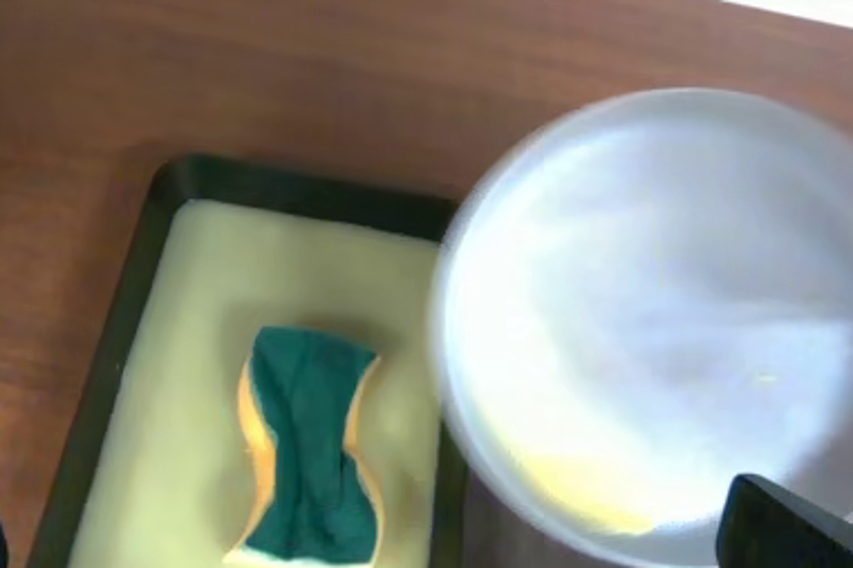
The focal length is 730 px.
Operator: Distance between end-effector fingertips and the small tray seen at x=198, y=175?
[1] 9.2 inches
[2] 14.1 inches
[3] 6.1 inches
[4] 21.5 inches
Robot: 2
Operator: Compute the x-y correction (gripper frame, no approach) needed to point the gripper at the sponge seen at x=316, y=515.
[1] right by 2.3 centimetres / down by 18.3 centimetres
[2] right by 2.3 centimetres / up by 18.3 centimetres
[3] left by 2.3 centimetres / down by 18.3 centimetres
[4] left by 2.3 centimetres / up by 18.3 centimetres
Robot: 3
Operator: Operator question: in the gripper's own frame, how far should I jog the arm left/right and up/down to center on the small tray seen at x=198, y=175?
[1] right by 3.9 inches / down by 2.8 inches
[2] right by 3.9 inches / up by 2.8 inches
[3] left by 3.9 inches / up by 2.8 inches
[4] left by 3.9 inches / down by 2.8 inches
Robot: 4
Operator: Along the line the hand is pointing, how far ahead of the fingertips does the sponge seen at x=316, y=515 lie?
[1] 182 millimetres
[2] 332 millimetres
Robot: 1
